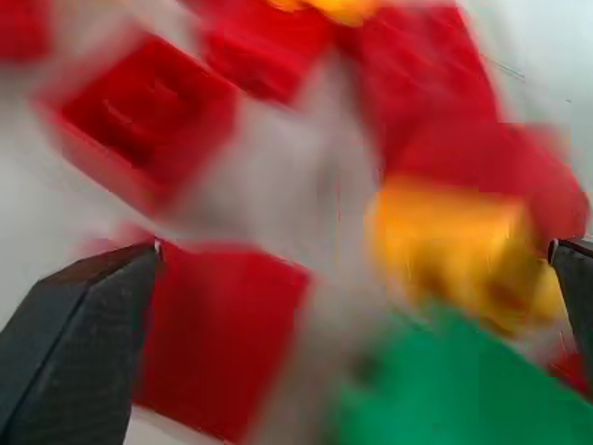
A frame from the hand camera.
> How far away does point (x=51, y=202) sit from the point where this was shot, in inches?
It's about 5.2 inches away.
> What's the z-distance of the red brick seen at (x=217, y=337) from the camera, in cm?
Approximately 10.3 centimeters.
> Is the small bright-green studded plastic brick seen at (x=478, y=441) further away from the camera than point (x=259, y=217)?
no
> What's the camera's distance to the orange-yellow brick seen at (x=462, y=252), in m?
The orange-yellow brick seen at (x=462, y=252) sits about 0.099 meters away.
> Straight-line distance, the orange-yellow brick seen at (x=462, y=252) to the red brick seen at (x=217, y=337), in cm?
I get 4.6 centimeters.
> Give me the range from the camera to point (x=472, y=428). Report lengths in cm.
I'd say 9.5 centimeters.
